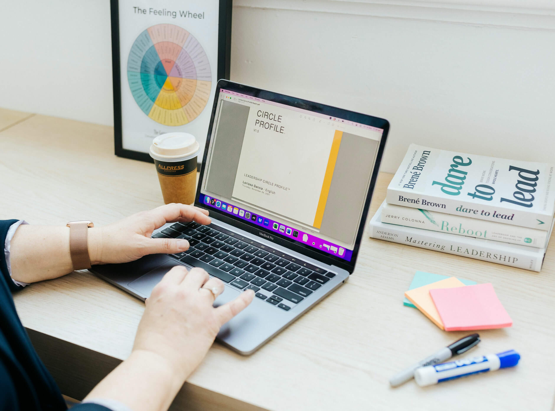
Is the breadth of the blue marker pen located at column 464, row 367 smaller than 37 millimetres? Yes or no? yes
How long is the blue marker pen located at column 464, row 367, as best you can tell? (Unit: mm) Probably 108 millimetres.
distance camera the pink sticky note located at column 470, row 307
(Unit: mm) 756 millimetres.
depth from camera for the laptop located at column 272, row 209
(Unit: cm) Maybe 86.3 centimetres.
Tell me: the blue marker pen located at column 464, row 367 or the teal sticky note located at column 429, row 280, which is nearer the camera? The closer one is the blue marker pen.
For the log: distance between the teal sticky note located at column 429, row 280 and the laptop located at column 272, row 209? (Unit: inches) 8.4 inches
